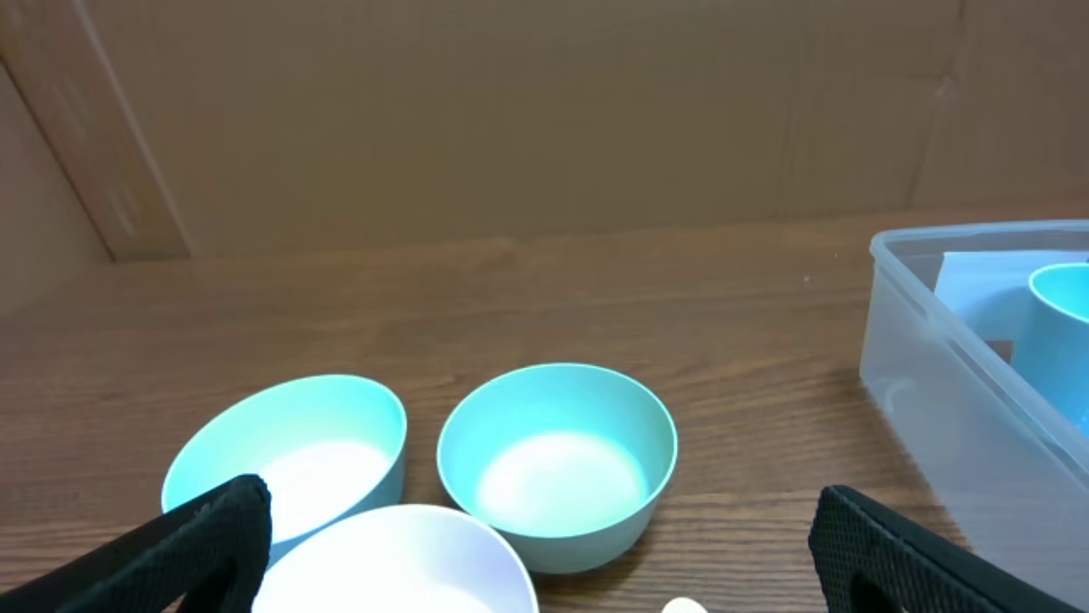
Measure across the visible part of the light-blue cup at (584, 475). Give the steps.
Physical size ≈ 11.6 cm
Opposite edges: (485, 385), (644, 529)
Size in pixels = √((644 - 485)² + (529 - 385)²) = 215 px
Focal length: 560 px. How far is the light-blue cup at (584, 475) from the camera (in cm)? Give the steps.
Distance = focal length · physical size / size in pixels = 560 · 11.6 / 215 = 30.2 cm
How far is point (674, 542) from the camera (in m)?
0.274
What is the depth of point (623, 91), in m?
0.535
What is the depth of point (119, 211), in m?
0.608
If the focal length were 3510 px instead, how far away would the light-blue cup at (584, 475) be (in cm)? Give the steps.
Distance = focal length · physical size / size in pixels = 3510 · 11.6 / 215 = 189.4 cm
